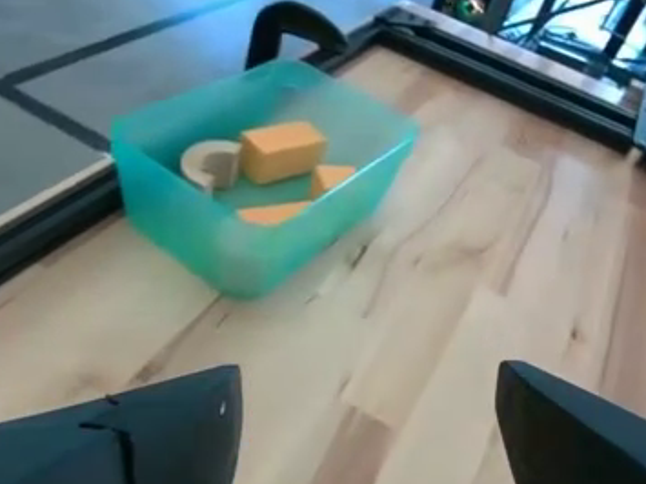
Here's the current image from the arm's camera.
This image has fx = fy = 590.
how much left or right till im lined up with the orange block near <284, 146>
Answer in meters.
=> left 0.035 m
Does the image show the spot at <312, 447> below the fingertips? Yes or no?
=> yes
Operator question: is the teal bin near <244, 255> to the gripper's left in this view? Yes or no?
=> yes
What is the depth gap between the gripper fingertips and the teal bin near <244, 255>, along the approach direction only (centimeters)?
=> 21.2 cm
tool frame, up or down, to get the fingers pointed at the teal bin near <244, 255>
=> down
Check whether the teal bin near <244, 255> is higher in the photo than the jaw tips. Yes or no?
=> yes
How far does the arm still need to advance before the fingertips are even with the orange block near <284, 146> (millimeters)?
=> 344 mm
